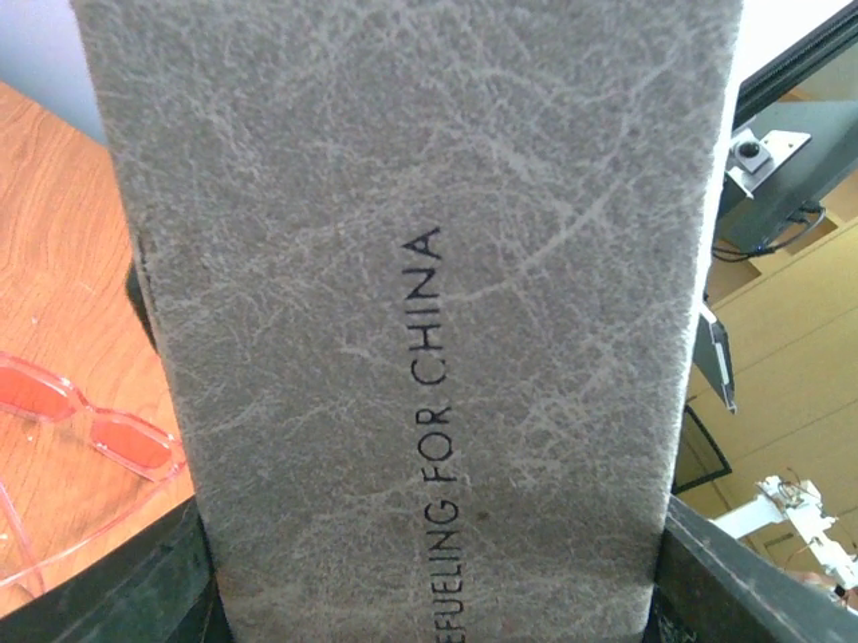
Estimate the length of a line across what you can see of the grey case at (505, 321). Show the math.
Real size: about 6.5 cm
Edge pixels: (154, 321), (696, 321)
Apparent size = 696 - 154 = 542 px
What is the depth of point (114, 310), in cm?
45.0
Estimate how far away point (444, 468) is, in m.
0.07
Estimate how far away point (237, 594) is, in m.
0.08
